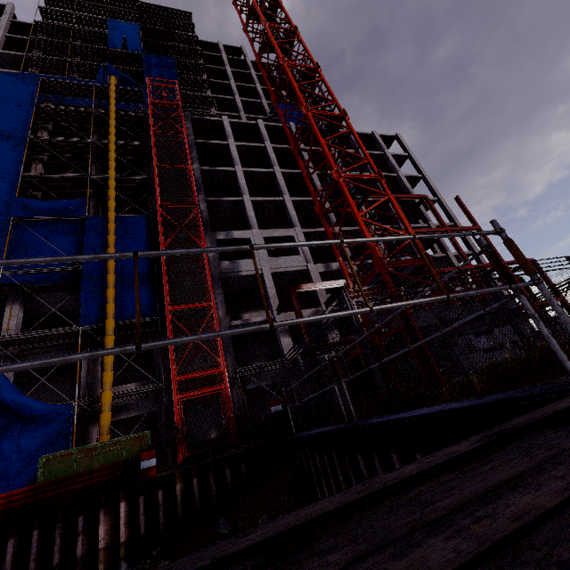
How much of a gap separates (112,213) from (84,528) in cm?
1732

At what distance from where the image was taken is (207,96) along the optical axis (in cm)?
3681

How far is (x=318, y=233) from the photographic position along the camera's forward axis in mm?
27297

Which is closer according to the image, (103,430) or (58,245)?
(103,430)

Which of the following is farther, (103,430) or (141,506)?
(103,430)

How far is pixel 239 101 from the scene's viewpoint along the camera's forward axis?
4072 centimetres

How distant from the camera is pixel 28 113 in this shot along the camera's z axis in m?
22.3

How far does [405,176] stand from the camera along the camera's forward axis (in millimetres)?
35625

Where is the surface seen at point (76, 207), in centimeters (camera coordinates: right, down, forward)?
(-1422, -531, 1941)

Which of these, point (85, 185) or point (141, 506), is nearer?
point (141, 506)

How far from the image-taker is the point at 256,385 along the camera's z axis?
18422 millimetres

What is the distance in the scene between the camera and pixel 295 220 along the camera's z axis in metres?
26.4

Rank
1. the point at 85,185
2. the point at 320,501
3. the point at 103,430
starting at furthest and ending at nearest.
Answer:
the point at 85,185, the point at 103,430, the point at 320,501

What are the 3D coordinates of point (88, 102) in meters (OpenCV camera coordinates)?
(-20.92, -19.40, 30.36)

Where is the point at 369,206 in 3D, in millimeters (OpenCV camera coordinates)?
(9533, -8928, 32281)

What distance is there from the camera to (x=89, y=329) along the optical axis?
16391 mm

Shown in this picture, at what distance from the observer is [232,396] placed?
1758 centimetres

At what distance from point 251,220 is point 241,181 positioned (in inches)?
192

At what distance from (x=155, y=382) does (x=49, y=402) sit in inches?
311

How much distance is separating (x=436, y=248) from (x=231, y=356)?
97.5 ft

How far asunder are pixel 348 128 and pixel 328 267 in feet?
37.8

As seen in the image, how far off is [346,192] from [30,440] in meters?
17.9

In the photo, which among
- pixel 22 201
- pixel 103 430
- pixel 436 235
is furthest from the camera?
pixel 22 201
